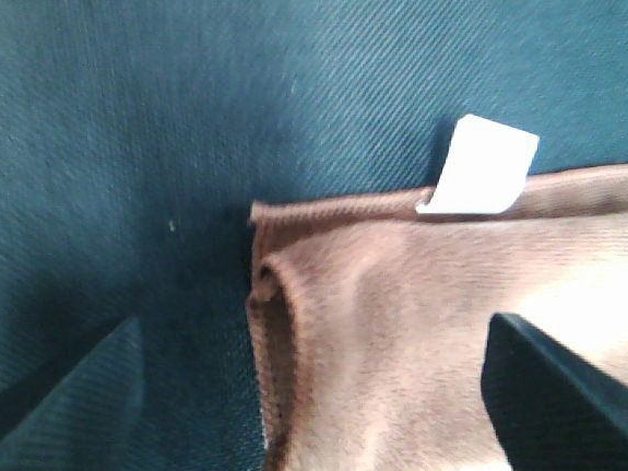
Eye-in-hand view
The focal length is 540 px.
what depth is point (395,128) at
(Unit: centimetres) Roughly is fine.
Estimated at 17 cm.
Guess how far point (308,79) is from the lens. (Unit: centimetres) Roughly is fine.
The depth is 16 cm.
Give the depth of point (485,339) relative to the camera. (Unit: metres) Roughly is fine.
Around 0.16 m.
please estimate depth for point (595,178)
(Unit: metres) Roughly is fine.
I'd say 0.19 m.
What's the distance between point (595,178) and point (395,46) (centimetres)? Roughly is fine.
Roughly 8 cm.
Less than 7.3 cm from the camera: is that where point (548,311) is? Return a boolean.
false
